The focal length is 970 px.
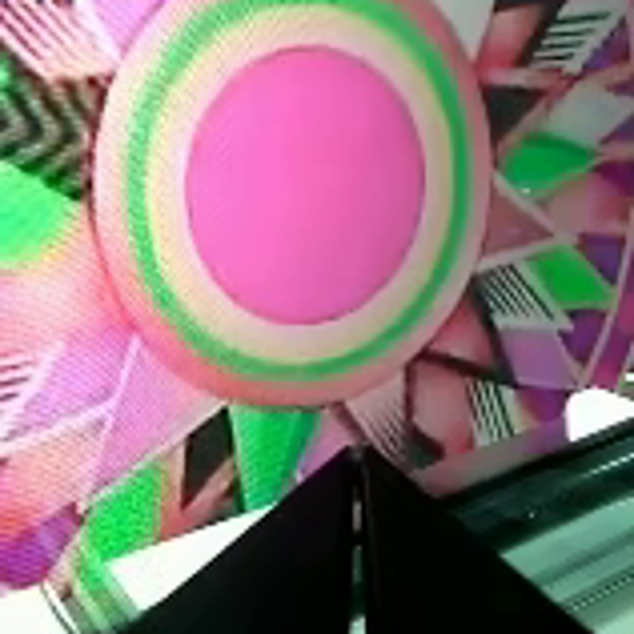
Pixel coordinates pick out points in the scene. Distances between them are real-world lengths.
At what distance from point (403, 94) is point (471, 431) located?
106mm

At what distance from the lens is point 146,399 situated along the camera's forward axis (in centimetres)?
23.7

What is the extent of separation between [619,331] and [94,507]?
0.185 m

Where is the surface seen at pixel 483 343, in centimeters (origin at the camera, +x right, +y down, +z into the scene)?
(5.1, 0.8, 29.2)

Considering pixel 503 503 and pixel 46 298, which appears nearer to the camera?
pixel 46 298

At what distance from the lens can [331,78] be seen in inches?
9.60

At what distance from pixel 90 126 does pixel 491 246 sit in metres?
0.126

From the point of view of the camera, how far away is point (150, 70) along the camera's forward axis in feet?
0.719

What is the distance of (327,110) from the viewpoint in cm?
24.5

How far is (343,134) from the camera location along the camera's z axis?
0.819 feet

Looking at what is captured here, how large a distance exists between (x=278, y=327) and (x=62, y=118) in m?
0.077

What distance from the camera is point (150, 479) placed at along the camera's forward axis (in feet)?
0.797

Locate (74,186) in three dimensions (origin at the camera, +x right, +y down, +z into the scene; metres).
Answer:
(-0.054, -0.029, 0.216)

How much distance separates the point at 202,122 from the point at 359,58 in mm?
46

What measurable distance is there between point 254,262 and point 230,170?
24 millimetres

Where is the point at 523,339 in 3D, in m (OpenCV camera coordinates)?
(0.065, 0.007, 0.301)

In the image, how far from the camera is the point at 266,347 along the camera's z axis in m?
0.252

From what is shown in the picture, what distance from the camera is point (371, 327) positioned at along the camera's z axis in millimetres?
269

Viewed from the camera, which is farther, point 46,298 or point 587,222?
point 587,222

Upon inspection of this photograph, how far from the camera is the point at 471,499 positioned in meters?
0.305

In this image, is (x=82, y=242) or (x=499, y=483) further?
(x=499, y=483)
